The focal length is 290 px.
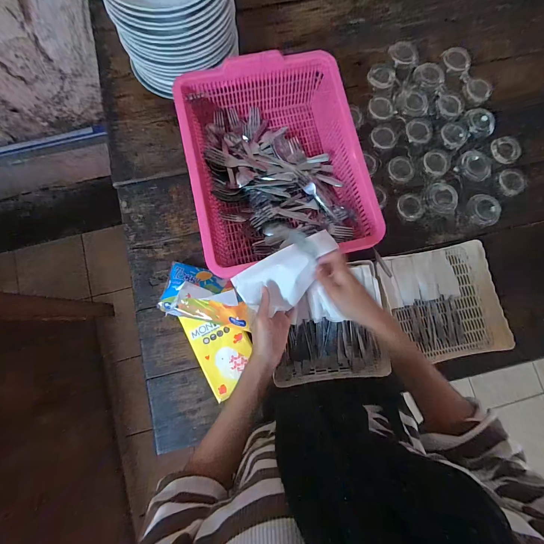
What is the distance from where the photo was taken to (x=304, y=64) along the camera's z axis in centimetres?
55.3

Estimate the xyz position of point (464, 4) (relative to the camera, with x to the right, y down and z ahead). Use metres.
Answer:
(0.447, -0.621, 0.677)

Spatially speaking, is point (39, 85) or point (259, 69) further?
point (39, 85)

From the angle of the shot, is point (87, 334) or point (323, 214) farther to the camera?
point (87, 334)

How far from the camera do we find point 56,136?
1.184 m

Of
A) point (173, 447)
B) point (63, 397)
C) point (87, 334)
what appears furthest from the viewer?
point (87, 334)

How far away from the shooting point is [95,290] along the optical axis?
1.314 m

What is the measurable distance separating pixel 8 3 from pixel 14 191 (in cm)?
84.6

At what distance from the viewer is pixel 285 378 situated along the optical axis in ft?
1.824

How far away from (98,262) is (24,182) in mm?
477

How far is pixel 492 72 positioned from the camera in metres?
0.737

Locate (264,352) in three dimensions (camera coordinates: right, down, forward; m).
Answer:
(-0.011, 0.117, 0.423)

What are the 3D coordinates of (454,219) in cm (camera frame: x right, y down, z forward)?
(38.8, -11.2, 62.2)

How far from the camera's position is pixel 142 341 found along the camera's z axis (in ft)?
1.866

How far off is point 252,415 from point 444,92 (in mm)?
699

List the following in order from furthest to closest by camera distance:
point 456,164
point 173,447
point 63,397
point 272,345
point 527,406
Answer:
point 527,406
point 63,397
point 456,164
point 173,447
point 272,345

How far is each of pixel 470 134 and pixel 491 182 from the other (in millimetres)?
110

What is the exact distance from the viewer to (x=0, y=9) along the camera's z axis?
0.750 metres

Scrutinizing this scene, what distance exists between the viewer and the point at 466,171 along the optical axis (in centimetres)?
57.1

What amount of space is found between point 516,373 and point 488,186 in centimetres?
102.1

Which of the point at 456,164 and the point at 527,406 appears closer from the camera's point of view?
the point at 456,164

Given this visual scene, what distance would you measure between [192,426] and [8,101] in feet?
4.198

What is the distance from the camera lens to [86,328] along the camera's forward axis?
1.045 m
